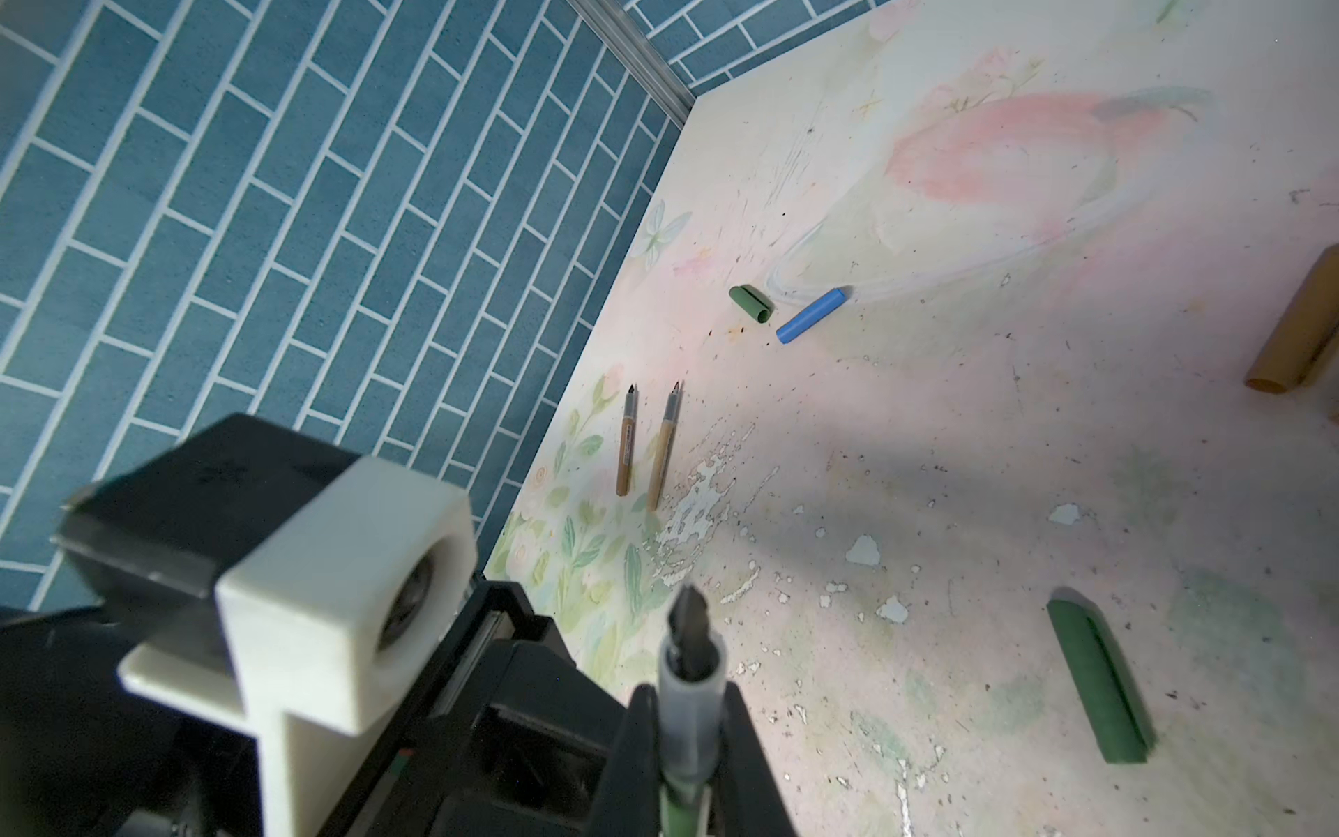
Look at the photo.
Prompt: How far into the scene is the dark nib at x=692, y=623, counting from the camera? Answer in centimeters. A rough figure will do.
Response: Roughly 7 cm.

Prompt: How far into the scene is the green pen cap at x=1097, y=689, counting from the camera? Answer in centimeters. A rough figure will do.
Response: Roughly 19 cm.

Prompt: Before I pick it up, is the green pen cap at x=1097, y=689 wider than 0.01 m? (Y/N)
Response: Y

